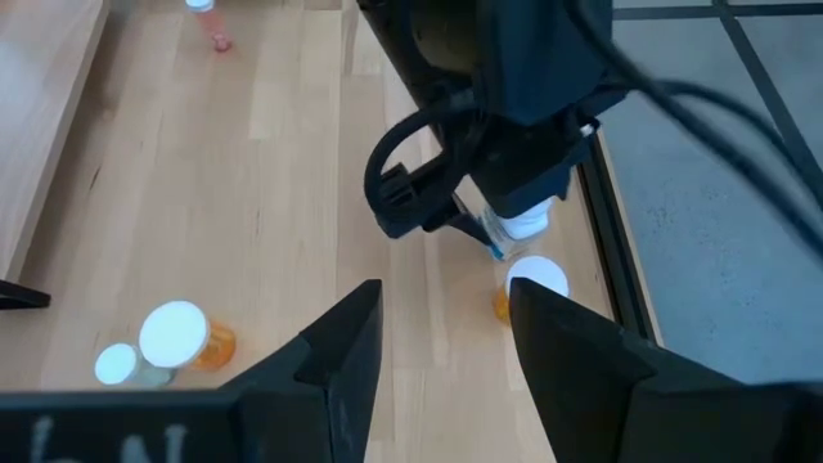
the white round bottle cap located at (x=175, y=329) width (real) - 5 cm
estimated depth of the white round bottle cap located at (x=175, y=329) - 29 cm
